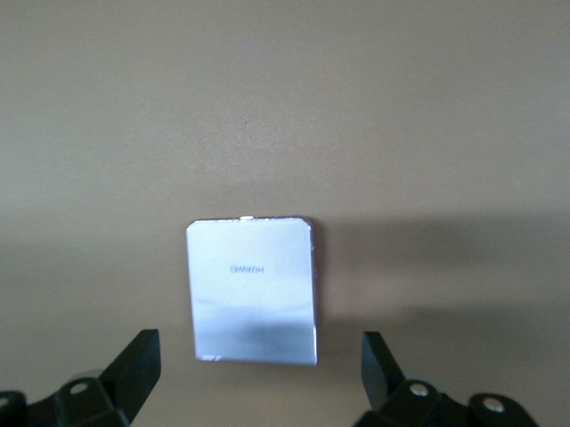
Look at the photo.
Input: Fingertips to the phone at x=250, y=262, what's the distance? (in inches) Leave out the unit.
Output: 1.9
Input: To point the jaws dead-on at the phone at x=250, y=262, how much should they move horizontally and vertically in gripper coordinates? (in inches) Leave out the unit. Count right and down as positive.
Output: [-0.4, -1.1]
